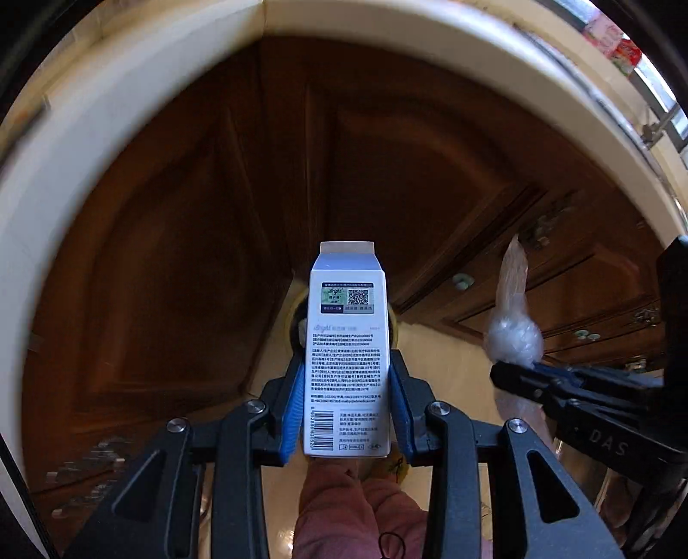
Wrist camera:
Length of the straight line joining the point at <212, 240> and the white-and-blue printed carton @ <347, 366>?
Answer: Roughly 24.5 centimetres in a straight line.
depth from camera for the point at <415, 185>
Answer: Roughly 29.6 centimetres.
